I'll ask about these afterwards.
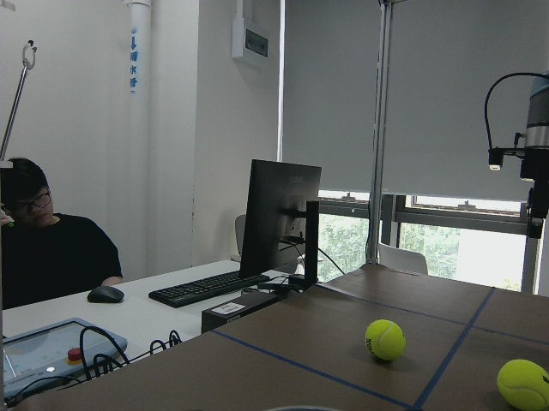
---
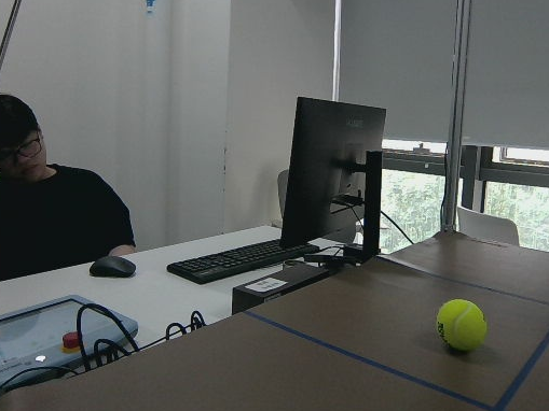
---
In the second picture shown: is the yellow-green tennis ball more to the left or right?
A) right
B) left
A)
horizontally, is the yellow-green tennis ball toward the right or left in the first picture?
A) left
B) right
B)
